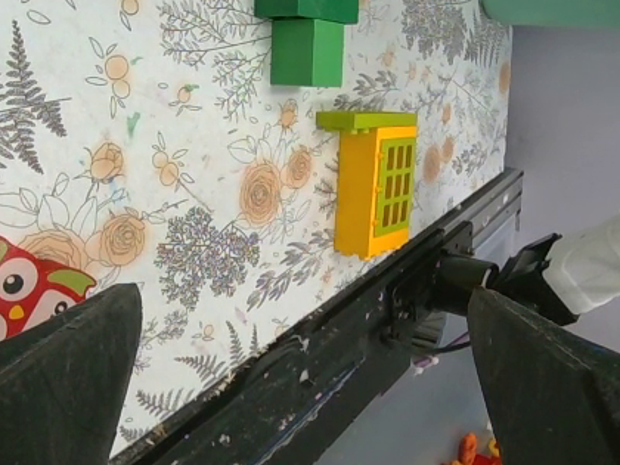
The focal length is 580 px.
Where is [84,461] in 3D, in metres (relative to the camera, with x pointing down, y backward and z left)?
(0.046, -0.115, 0.045)

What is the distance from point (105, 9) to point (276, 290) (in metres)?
0.211

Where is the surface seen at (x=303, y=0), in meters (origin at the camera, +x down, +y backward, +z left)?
(-0.128, -0.319, 0.004)

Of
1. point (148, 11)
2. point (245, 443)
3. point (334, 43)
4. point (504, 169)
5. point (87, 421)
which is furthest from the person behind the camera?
point (504, 169)

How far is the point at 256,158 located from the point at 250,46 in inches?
2.61

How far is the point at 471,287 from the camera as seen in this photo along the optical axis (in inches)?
22.67

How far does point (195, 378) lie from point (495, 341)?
10.04 inches

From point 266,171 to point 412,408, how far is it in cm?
39.8

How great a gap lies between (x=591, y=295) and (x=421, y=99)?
0.744 feet

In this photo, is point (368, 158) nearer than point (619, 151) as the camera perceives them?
Yes

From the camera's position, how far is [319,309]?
18.10 inches

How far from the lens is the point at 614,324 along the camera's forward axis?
83.1cm

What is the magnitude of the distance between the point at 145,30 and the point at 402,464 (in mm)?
558

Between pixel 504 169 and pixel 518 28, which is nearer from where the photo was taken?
pixel 518 28

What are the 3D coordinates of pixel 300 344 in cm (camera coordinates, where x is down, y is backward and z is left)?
(8.6, -44.3, 0.7)

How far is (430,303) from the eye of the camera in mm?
608

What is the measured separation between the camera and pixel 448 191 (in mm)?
624

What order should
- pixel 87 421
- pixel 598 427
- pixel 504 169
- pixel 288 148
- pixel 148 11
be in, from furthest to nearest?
pixel 504 169 → pixel 288 148 → pixel 148 11 → pixel 87 421 → pixel 598 427

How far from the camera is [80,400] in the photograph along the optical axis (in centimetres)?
11.2

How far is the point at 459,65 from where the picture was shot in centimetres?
58.9

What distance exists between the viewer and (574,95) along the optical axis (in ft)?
2.433

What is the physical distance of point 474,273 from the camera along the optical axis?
581 mm

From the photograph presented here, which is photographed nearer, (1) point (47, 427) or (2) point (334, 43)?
(1) point (47, 427)
